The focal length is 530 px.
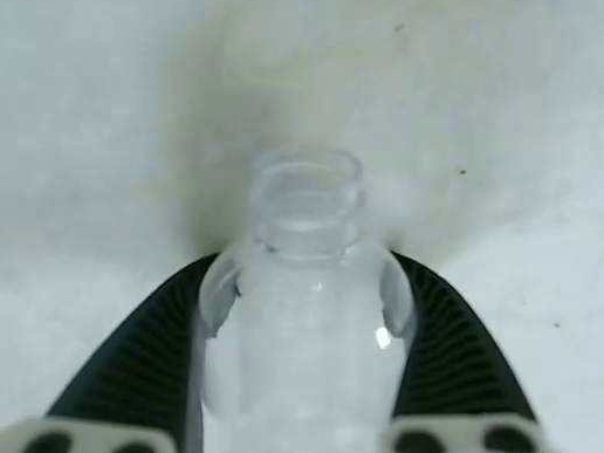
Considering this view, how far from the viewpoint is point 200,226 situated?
0.446 ft

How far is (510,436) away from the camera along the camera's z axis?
0.258 ft

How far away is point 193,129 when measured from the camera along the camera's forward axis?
0.124m

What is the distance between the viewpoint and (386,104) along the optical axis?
0.399ft

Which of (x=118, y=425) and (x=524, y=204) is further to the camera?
(x=524, y=204)

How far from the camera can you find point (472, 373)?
0.095 m

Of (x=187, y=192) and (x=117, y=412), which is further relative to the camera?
(x=187, y=192)

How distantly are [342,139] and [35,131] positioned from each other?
71 mm

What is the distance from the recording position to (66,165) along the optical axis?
12.7 centimetres

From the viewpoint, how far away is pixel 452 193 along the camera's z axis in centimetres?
13.4

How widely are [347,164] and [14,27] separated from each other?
78 mm

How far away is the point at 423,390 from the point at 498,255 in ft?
0.205

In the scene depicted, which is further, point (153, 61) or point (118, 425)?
point (153, 61)

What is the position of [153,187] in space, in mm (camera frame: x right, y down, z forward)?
(-37, -10, 131)

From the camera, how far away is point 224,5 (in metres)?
0.110

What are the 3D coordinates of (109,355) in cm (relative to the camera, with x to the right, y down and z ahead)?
(-3.6, 2.4, 10.0)

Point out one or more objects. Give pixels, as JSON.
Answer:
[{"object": "open bottle", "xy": [306, 190]}]
